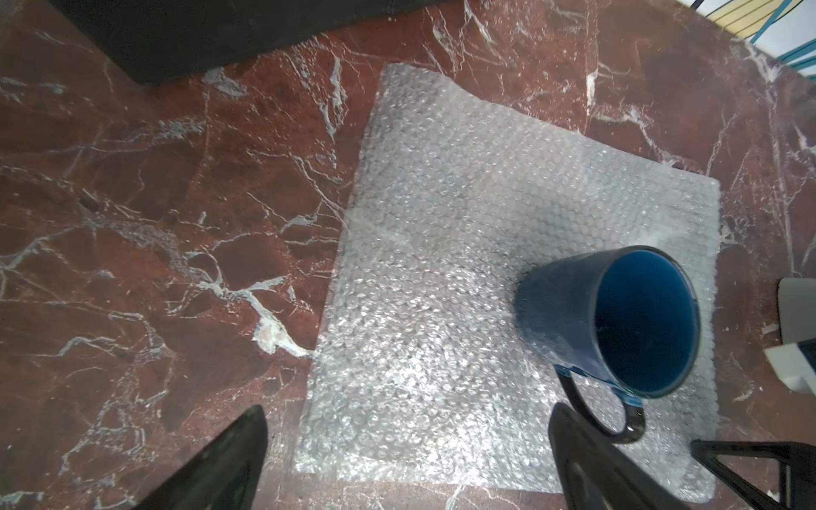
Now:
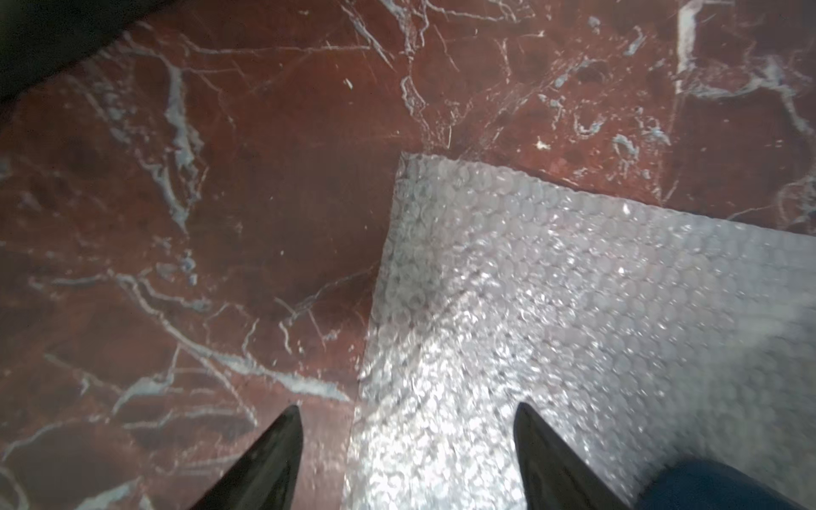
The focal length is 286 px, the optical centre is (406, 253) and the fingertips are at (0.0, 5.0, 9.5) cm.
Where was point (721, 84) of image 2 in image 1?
[608, 114]
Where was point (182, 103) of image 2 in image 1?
[339, 75]
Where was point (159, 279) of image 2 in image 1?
[316, 162]
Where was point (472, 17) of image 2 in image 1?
[485, 61]
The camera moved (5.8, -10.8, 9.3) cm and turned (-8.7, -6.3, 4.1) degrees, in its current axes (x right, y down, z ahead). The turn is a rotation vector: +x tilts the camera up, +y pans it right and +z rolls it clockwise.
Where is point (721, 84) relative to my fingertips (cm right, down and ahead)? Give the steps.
In image 1: (608, 114)
Lens distortion: small, but non-square pixels can throw off triangulation
Estimated depth ≈ 16.0 cm
Right of the camera ≈ 17.7 cm
Down from the camera ≈ -8.9 cm
From the fingertips = (right, down, depth) − fingertips = (17.7, -8.9, 16.0) − (0.0, 5.0, 9.5) = (17.7, -13.9, 6.5) cm
If I closed now, would that point be between the fingertips? no
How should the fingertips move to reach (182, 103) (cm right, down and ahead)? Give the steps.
In image 1: (339, 75)
Lens distortion: small
Without the rotation = (339, 75) rotated by (8.7, 6.3, -4.1) degrees = (351, 18)
Parallax in x = 351 − 182 = 169 px
Pixels from centre = 351 − 406 = -55 px
Depth = (focal length × move right − pixels from centre × move ahead) ÷ parallax = (286 × 5.8 − (-55) × 9.3) ÷ 169 = (1658.8 − (-511.5)) ÷ 169 = 2170.3 ÷ 169 = 12.8 cm
Right of the camera ≈ -10.0 cm
Down from the camera ≈ -6.3 cm
From the fingertips = (right, down, depth) − fingertips = (-10.0, -6.3, 12.8) − (0.0, 5.0, 9.5) = (-10.0, -11.3, 3.3) cm
If I closed now, would that point be between the fingertips? no
